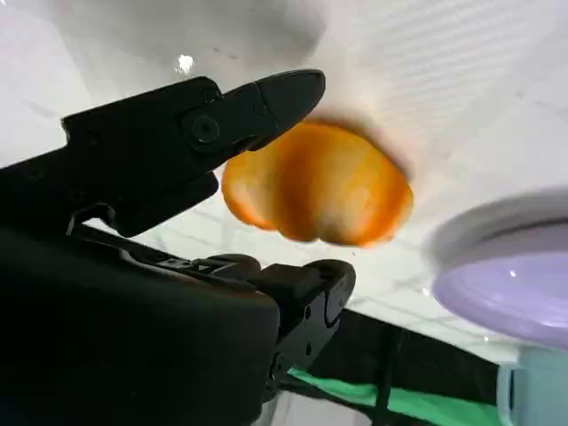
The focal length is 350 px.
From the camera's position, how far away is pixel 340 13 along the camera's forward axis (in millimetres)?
116

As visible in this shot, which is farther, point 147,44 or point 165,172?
point 147,44

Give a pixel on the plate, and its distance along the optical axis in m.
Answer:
(506, 284), 0.251 m

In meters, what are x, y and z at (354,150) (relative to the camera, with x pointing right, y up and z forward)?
(0.030, 0.029, 0.151)

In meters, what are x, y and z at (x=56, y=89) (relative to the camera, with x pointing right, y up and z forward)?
(-0.137, 0.077, 0.207)

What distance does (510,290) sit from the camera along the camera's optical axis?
0.257m

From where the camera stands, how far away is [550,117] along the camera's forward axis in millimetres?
126

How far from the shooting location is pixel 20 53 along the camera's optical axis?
0.187 m

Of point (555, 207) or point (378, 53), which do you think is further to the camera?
point (555, 207)

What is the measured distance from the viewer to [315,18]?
0.393 feet

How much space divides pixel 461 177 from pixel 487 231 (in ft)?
0.178

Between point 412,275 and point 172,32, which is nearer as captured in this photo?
point 172,32

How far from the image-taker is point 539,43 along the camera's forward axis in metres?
0.105

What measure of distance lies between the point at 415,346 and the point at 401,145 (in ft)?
2.321

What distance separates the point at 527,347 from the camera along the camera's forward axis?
0.396 meters

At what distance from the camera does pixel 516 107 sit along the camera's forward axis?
127 millimetres

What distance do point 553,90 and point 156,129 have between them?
0.423 ft

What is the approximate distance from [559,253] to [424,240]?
0.092 metres
